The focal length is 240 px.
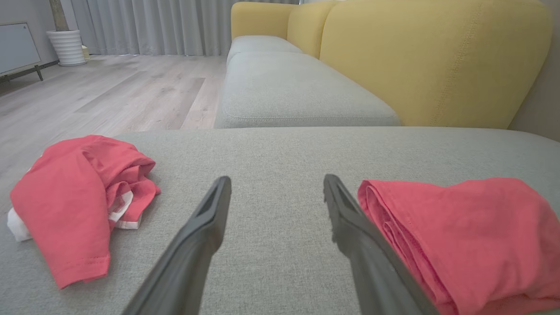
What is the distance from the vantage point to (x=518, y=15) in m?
0.548

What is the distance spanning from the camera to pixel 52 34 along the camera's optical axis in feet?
7.983

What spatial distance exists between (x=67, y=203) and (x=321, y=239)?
254mm

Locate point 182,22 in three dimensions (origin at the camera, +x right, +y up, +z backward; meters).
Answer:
(-1.359, 1.884, -3.242)

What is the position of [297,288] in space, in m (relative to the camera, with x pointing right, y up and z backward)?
(0.015, -0.116, -0.203)

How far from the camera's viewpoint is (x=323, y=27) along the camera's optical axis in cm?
152.6

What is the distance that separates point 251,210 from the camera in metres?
0.273

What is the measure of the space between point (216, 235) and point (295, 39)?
2448 millimetres

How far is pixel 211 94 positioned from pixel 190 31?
2.062 metres

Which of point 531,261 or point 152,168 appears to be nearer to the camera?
point 531,261

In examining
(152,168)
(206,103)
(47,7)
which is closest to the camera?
(152,168)

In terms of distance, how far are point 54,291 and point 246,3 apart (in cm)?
301.5

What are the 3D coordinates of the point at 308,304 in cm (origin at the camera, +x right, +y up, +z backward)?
(2.4, -12.4, -19.4)

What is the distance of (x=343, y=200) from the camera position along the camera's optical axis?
90 millimetres

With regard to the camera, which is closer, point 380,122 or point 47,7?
point 380,122

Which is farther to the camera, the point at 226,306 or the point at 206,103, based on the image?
the point at 206,103

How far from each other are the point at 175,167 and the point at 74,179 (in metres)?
0.128

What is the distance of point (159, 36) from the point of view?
330.1 cm

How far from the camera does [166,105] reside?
1.631 m

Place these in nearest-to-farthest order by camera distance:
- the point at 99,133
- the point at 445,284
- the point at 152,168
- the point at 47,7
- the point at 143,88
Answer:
the point at 445,284
the point at 152,168
the point at 99,133
the point at 143,88
the point at 47,7

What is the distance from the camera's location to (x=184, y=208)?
0.272m

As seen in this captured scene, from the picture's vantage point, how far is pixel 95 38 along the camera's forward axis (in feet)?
10.472

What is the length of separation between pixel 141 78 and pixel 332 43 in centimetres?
185.2
